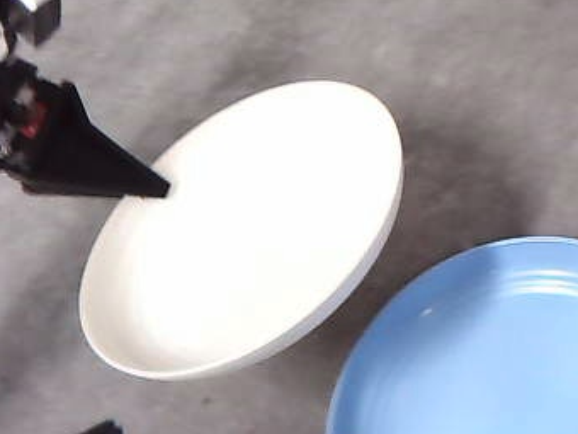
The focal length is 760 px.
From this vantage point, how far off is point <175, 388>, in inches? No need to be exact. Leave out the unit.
20
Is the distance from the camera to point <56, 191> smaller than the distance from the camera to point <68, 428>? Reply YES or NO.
YES.
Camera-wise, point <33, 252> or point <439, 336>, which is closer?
point <439, 336>
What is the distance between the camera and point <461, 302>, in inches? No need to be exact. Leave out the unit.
17
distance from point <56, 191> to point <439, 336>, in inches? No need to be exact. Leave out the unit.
9
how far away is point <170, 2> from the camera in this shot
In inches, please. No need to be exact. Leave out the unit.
31
